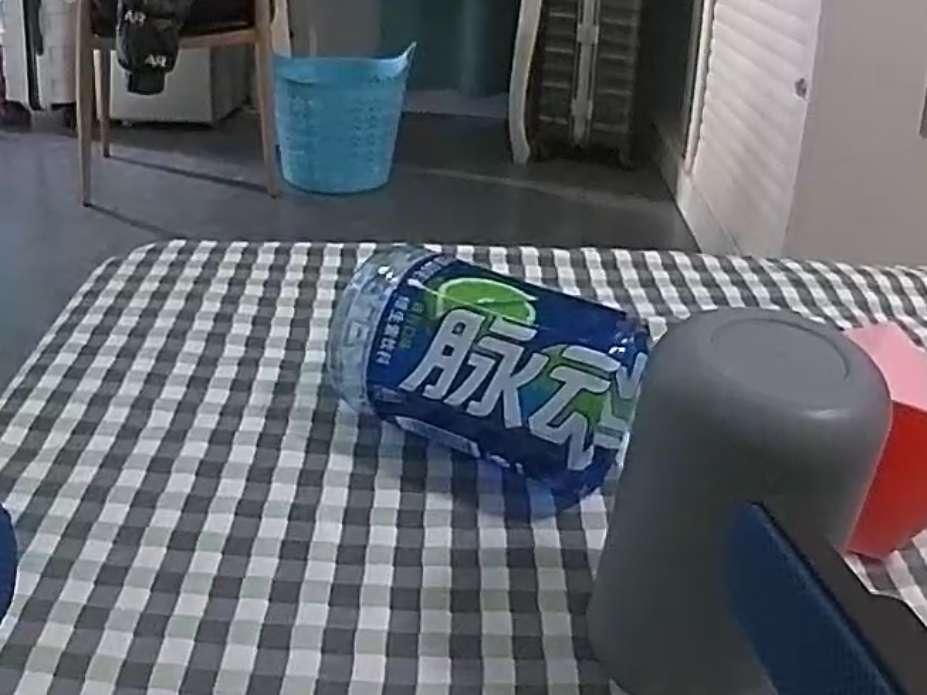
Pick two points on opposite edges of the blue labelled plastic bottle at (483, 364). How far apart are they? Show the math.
Real size ≈ 6.4 cm
Opposite edges: (456, 448), (512, 278)
Apparent size = sqrt((512 - 456)^2 + (448 - 278)^2) = 179 px
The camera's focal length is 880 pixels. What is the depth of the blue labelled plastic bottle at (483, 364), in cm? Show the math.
Distance from the camera = focal length * real size / apparent size = 880 * 6.4 / 179 = 31.5 cm
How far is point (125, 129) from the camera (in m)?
2.563
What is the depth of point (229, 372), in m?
0.377
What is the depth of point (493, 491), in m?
0.309
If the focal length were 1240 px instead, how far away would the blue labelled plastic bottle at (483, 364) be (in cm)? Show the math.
Distance from the camera = focal length * real size / apparent size = 1240 * 6.4 / 179 = 44.3 cm
